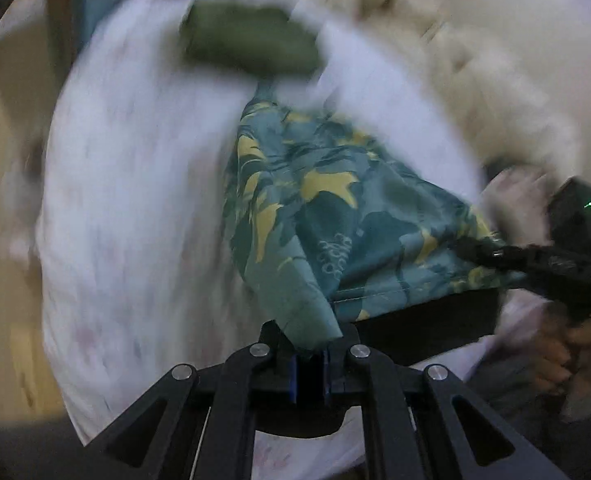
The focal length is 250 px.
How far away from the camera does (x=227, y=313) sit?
0.728 ft

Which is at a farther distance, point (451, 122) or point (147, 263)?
point (451, 122)

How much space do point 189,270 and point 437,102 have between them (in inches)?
33.12

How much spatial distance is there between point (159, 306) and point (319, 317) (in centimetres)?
18.1

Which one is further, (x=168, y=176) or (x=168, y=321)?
(x=168, y=176)

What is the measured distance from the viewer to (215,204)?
254 mm

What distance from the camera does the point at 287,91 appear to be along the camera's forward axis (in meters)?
0.372

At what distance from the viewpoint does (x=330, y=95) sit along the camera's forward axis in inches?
16.26

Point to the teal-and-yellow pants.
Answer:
(339, 221)

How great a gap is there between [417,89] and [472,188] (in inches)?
14.21

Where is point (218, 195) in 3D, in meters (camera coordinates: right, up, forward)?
(-0.082, 0.047, 0.260)

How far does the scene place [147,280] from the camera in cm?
20.2

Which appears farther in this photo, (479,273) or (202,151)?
(202,151)

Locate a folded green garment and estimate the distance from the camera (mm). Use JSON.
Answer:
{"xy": [253, 37], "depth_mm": 311}

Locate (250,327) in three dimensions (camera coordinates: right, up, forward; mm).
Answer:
(-43, -82, 226)

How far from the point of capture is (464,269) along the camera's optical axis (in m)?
0.165

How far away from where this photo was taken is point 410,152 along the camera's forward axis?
1.470ft

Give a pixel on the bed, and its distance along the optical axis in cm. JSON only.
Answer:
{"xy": [134, 204], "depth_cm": 21.8}

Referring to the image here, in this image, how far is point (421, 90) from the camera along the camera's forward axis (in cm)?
63.1

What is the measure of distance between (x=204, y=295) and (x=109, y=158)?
193 millimetres
